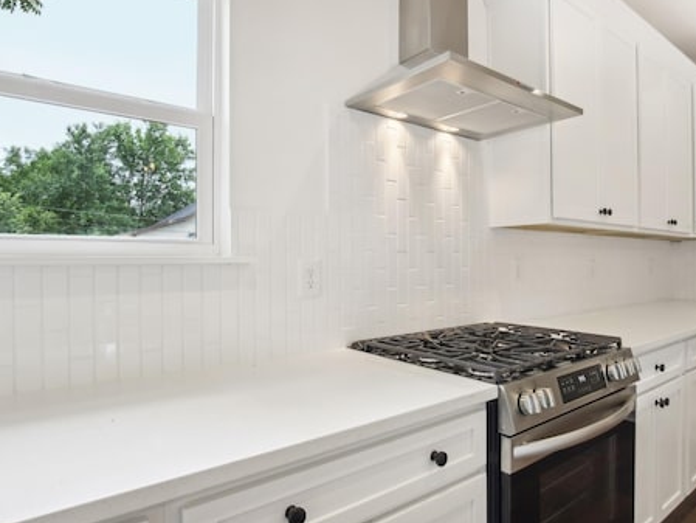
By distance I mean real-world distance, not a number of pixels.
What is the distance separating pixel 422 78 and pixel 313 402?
1.02 metres

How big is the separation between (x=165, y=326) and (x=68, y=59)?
2.57 feet

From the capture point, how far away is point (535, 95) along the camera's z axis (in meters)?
1.62

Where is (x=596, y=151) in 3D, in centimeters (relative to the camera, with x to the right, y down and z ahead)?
(120, -53, 228)

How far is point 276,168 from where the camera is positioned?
1.63 metres

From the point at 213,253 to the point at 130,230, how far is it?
0.80ft

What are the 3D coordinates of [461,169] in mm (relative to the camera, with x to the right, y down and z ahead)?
(518, -417, 2177)

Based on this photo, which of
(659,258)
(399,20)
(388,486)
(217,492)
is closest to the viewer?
(217,492)

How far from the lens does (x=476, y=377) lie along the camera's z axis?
1350mm

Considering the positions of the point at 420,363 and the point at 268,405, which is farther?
the point at 420,363

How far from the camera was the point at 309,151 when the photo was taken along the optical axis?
1.70m

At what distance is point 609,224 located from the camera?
2360 millimetres

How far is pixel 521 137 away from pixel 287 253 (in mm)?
1240

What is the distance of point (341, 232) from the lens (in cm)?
179

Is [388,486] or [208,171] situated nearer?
[388,486]

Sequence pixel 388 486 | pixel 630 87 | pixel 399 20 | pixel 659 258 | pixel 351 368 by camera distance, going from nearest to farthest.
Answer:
pixel 388 486 < pixel 351 368 < pixel 399 20 < pixel 630 87 < pixel 659 258

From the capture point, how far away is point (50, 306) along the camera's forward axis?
1.25 meters

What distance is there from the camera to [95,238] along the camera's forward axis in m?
1.37

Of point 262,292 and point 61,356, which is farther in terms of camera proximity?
point 262,292

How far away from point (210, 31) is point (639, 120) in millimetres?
2296

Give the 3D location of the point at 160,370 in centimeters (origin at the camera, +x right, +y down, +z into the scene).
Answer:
(-53, 31, 142)

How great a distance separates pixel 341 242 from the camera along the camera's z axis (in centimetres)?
179

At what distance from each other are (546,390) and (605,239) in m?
2.07
